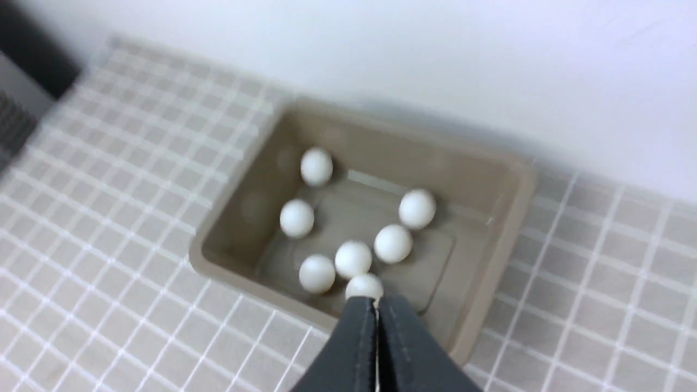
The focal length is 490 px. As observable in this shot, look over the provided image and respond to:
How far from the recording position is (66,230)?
71.1cm

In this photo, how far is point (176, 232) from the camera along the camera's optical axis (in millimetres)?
664

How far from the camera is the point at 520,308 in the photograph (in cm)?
51.7

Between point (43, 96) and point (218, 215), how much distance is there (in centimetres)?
89.9

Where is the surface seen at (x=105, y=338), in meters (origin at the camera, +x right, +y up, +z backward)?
(-0.311, -0.164, -0.608)

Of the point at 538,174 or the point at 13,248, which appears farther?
the point at 13,248

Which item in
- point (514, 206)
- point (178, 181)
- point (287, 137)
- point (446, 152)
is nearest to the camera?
point (514, 206)

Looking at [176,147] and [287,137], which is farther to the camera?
[176,147]

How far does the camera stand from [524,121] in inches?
20.64

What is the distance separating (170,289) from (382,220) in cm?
28.0

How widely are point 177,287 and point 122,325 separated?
0.262ft

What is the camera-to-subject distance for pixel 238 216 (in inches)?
21.59

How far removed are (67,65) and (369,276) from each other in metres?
1.02

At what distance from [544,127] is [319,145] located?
0.26m

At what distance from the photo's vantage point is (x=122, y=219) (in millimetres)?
697

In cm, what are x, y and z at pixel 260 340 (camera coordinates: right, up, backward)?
(-11.2, -15.3, -56.1)

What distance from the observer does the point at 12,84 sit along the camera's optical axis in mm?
1070

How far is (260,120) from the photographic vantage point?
28.53 inches

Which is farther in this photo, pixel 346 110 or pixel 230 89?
pixel 230 89

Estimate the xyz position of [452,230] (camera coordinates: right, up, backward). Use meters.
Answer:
(0.108, -0.029, -0.570)

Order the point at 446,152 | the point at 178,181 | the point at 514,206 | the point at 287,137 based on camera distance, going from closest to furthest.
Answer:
the point at 514,206 → the point at 446,152 → the point at 287,137 → the point at 178,181

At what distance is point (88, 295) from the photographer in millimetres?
646

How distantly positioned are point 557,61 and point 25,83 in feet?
3.76
